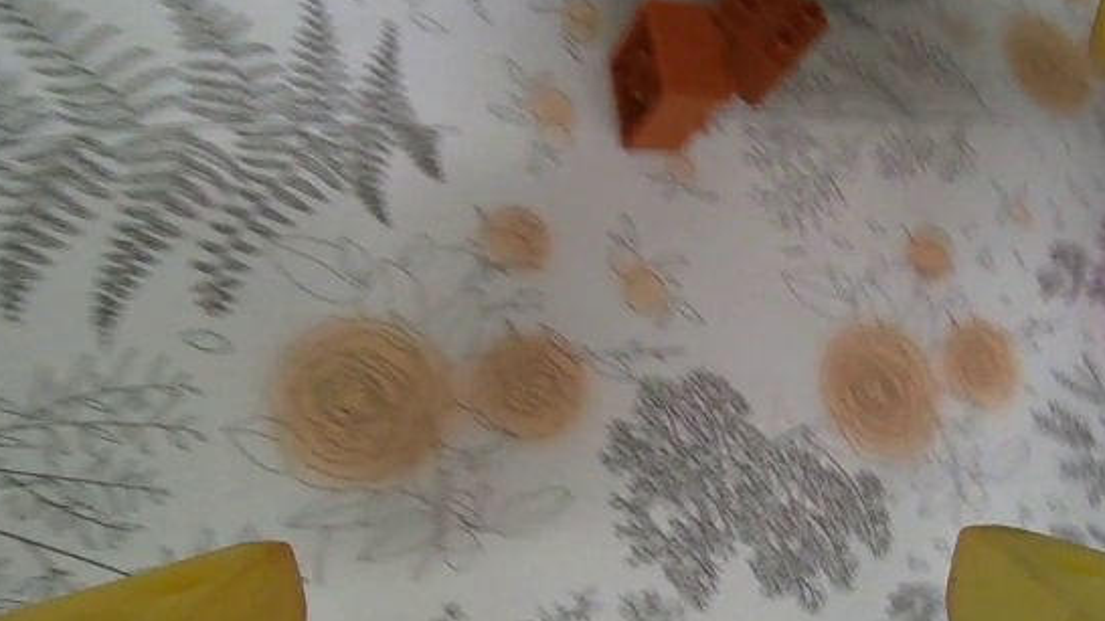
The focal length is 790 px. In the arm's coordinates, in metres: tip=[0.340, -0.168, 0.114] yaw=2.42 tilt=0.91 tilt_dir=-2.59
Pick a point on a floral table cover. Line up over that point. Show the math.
Floral table cover: pixel (268, 108)
Spot straight below the gripper: (474, 597)
Gap right in the image ≈ -0.061 m
Gap up in the image ≈ 0.116 m
Image right, in the arm's axes = (cos(yaw), sin(yaw)) = (cos(2.42), sin(2.42)) = (-0.751, 0.661)
Image up, in the arm's axes = (-sin(yaw), cos(yaw)) = (-0.661, -0.751)
Move = gap right · image right + gap up · image up = -0.061 · (-0.751, 0.661) + 0.116 · (-0.661, -0.751) = (-0.031, -0.127) m
New position = tip + move = (0.340, -0.168) + (-0.031, -0.127) = (0.309, -0.295) m
Distance to move = √((-0.031)² + (-0.127)²) = 0.131 m
Lined up before the move (within 0.02 m)? 0.131 ≥ 0.02, so no
